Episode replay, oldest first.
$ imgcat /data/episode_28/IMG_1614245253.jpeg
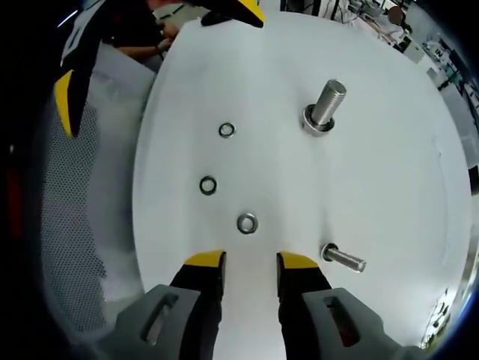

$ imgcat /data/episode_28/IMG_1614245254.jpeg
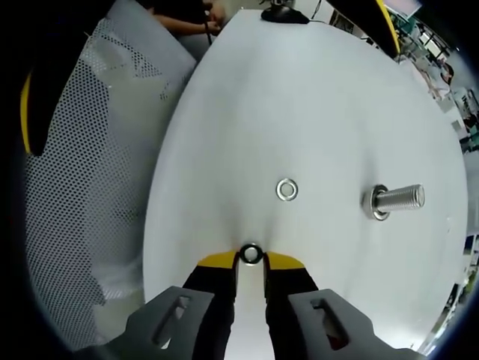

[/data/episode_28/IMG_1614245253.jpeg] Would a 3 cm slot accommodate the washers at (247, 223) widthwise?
Yes
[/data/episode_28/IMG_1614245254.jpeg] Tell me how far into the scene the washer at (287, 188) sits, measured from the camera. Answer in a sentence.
From the lens, the washer at (287, 188) is about 13.2 cm away.
